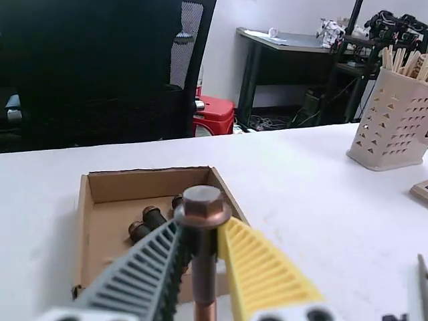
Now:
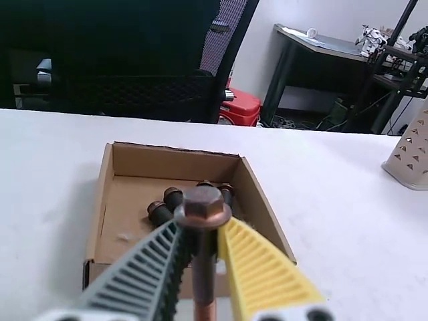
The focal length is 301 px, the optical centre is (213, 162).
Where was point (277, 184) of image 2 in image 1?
[250, 187]
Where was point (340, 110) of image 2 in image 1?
[312, 101]
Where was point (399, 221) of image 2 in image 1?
[365, 204]
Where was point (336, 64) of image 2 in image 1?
[301, 58]
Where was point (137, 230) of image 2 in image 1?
[121, 251]
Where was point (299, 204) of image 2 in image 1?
[271, 203]
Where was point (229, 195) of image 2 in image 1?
hidden
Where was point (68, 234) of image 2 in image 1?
[55, 267]
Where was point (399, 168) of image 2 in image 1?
[362, 153]
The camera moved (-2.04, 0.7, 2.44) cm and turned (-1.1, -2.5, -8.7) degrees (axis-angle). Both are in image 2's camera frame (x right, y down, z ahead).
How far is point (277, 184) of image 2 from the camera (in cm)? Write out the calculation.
Match in image 1: (250, 187)
Lens distortion: small
With the camera's turn undone = (250, 187) rotated by (1.1, 2.5, 8.7) degrees = (259, 188)
Shift in x = 259 - 277 = -18 px
Pixels from centre = 259 - 213 = 46 px
Depth = (focal length * move right - pixels from centre * move ahead) / shift = (301 * (-2.04) - 46 * 2.44) / (-18) = (-614.04 - 112.24) / (-18) = -726.28 / (-18) = 40.3 cm
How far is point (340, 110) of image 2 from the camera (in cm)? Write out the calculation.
Match in image 1: (312, 101)
Lens distortion: small
With the camera's turn undone = (312, 101) rotated by (1.1, 2.5, 8.7) degrees = (336, 111)
Shift in x = 336 - 340 = -4 px, too small to triangulate
Estimated depth ~ 211.4 cm
